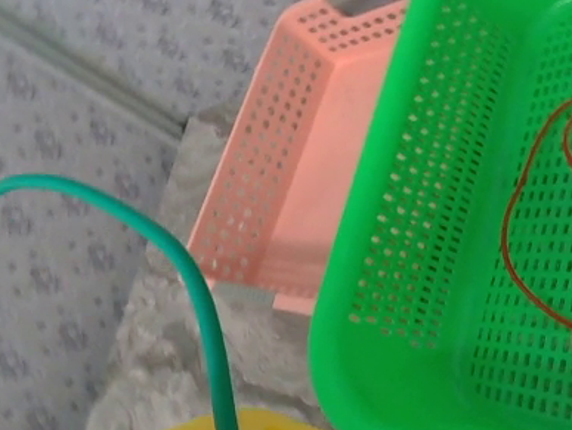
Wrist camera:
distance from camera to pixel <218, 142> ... 756mm
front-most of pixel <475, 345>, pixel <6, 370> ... pixel <475, 345>
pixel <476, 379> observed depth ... 363mm
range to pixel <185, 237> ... 710mm
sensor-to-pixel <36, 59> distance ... 771mm
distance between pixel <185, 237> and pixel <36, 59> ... 335mm
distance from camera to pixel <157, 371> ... 624mm
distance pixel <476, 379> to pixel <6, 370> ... 581mm
